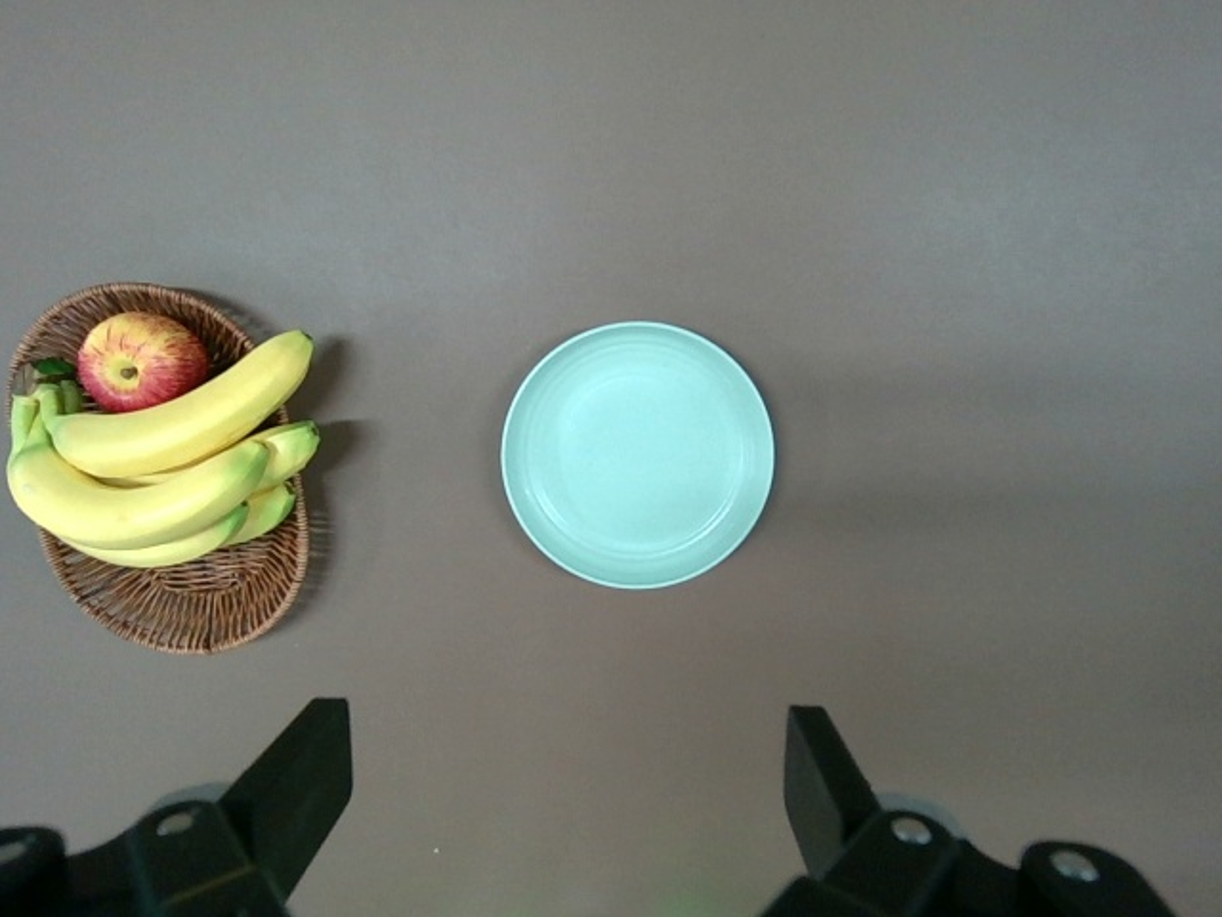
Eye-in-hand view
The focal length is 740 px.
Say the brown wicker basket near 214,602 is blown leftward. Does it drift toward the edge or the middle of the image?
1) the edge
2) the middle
1

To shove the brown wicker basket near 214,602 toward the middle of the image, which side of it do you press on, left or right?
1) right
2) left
2

